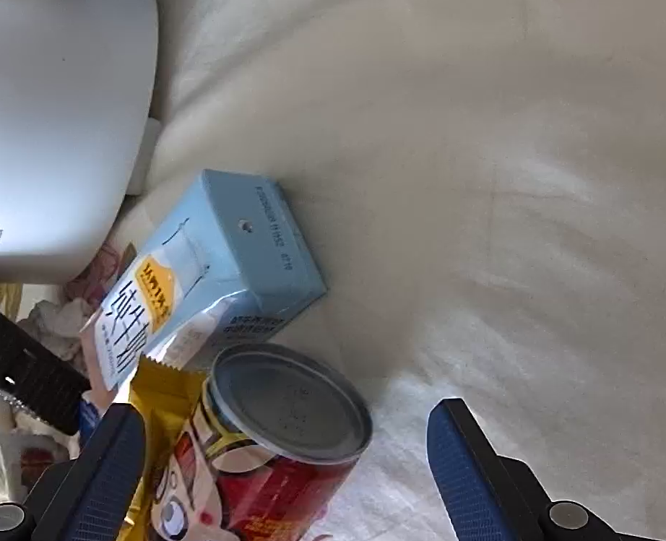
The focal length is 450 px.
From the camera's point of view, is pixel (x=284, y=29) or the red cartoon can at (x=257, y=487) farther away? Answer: pixel (x=284, y=29)
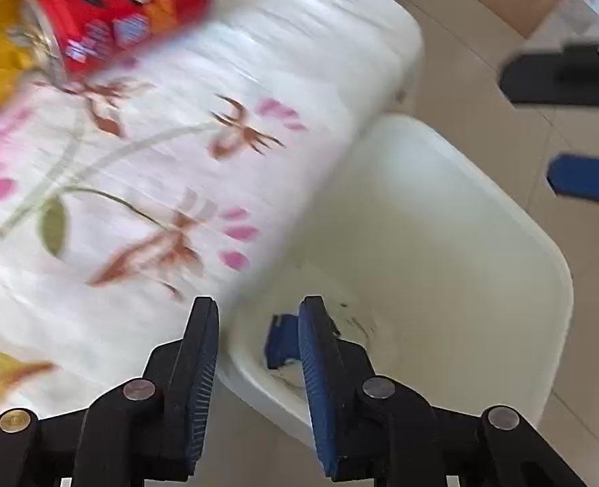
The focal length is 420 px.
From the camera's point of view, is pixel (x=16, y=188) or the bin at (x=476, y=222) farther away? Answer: bin at (x=476, y=222)
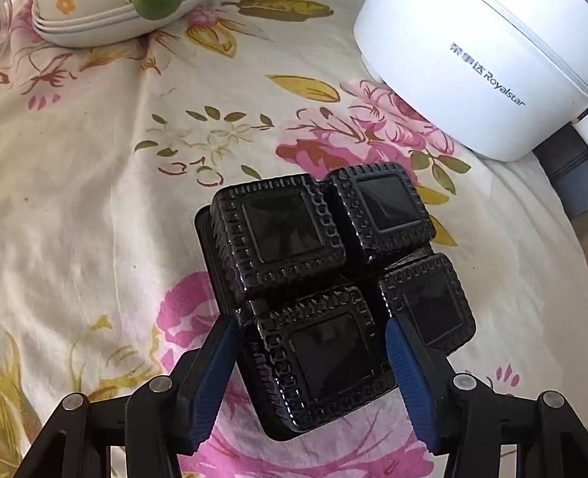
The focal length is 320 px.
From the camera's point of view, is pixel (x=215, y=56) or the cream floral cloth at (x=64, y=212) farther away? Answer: pixel (x=215, y=56)
